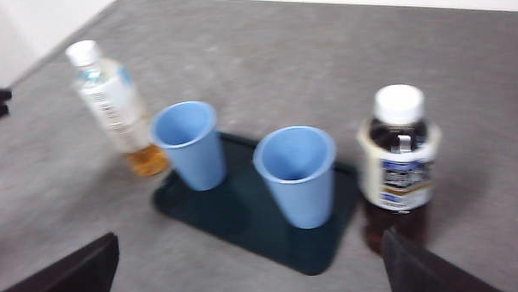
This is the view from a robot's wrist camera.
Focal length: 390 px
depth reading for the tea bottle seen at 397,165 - 314 mm
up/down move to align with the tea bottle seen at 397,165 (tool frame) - down by 52 mm
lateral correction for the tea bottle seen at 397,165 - right
